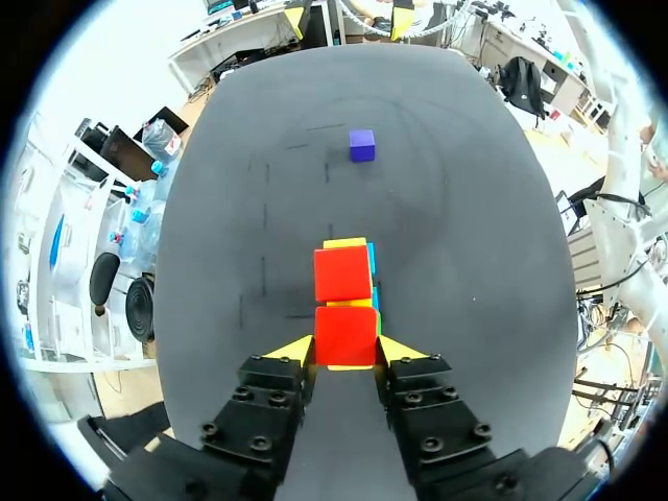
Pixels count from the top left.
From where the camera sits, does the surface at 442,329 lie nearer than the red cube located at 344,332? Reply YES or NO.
NO
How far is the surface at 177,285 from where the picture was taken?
around 25.4 cm
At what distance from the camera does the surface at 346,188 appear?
around 26.5 cm
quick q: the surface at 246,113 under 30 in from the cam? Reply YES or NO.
YES
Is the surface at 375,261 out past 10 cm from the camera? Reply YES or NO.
YES
